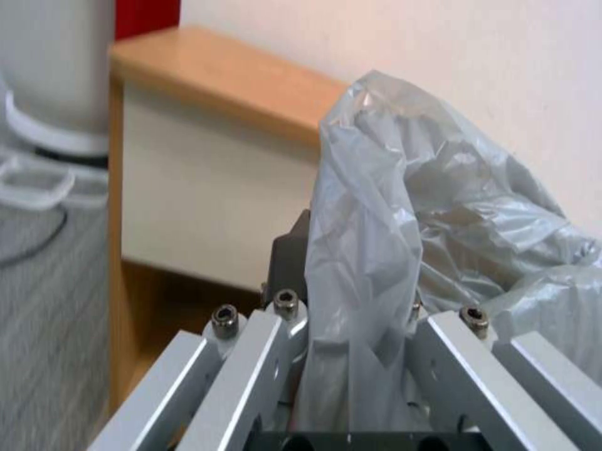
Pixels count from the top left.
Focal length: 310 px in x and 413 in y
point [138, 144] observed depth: 28.8 cm
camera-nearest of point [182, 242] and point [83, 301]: point [182, 242]
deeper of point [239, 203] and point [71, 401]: point [71, 401]
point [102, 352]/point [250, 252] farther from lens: point [102, 352]
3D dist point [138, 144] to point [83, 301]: 46.4 cm
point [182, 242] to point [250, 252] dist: 7.3 cm
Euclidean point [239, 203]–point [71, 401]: 41.2 cm
